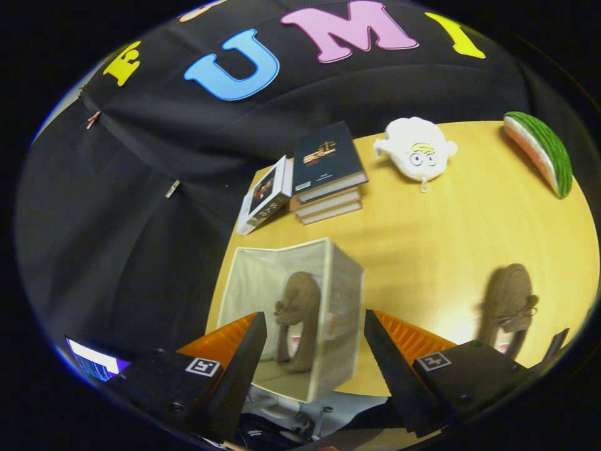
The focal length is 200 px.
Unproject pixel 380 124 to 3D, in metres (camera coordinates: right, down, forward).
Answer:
(0.279, -0.426, 0.621)

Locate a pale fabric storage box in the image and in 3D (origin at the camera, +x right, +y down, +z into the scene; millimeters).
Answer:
(341,300), at (55, 118, 259)

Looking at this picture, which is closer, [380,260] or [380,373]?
[380,373]

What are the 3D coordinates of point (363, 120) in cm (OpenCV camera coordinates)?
(21.6, -43.5, 62.3)

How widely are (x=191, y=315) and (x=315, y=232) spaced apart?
0.79 metres

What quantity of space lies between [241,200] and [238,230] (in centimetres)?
47.2

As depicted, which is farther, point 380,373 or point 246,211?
point 246,211

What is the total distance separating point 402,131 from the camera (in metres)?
0.39

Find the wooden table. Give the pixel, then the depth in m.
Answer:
(447, 250), 0.308 m

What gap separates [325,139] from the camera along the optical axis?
0.51 metres

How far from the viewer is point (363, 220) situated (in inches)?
18.07

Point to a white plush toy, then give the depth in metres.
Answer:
(416,150), 0.360 metres

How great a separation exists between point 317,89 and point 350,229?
21.13 inches

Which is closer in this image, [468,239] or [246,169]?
[468,239]

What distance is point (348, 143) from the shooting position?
0.45 meters

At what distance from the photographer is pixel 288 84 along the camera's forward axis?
524 millimetres

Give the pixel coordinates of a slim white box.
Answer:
(266, 200)

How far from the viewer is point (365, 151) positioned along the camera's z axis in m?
0.59

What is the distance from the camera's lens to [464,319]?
222mm

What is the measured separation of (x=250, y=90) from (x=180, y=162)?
0.52 m

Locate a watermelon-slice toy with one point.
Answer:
(541,150)

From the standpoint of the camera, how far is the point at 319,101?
581 mm
